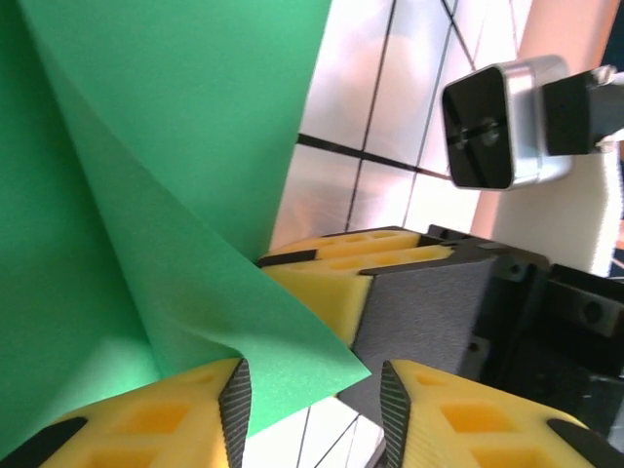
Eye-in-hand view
Operator: How far left or right, up or down, and forward or back must the fingertips move to reach the paper at column 147, row 195? Use cm.
Robot: 3 cm to the left, 4 cm up and 1 cm forward
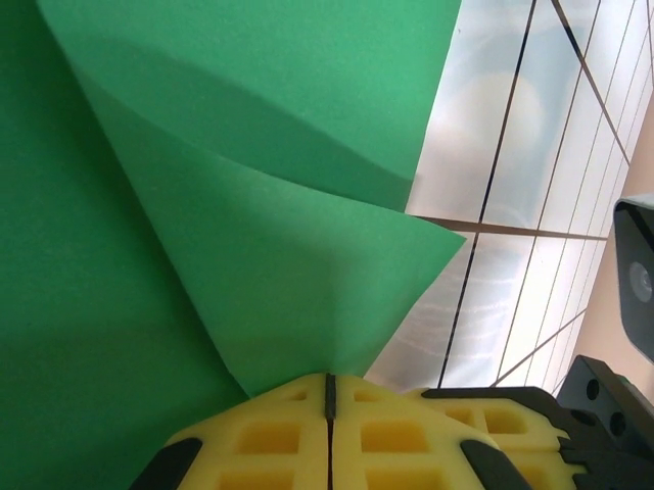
Operator: How far left or right, up or down, and forward or back must the fingertips move to reach the paper at column 254, row 204? Use cm.
Robot: 1 cm to the left, 5 cm up and 0 cm back
